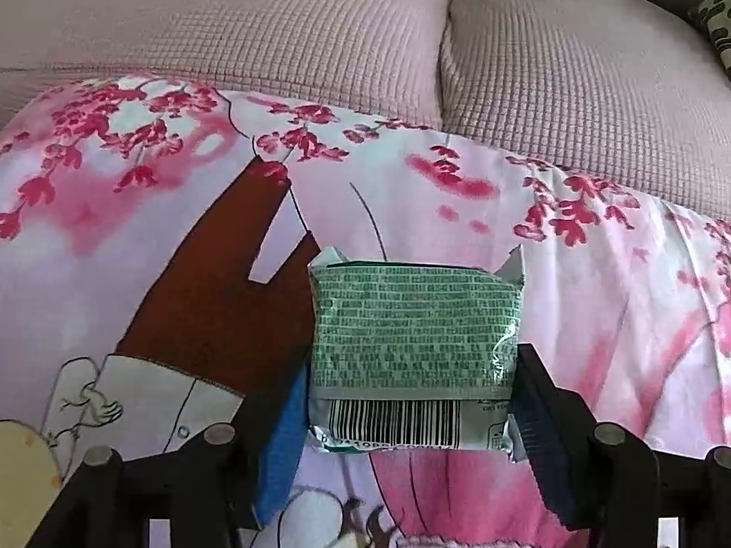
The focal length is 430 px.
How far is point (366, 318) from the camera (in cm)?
11.1
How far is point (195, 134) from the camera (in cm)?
20.4
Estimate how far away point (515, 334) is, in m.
0.11
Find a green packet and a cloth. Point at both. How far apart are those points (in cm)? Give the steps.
Green packet: pixel (412, 348), depth ≈ 10.6 cm
Cloth: pixel (140, 227), depth ≈ 16.3 cm
Difference across the image ≈ 12.6 cm
Depth difference = 16.3 - 10.6 = 5.7 cm
Total distance = √(difference across the image² + depth difference²) = √(12.6² + 5.7²) = 13.8 cm
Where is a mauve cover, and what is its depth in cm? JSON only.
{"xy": [562, 68], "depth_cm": 33.5}
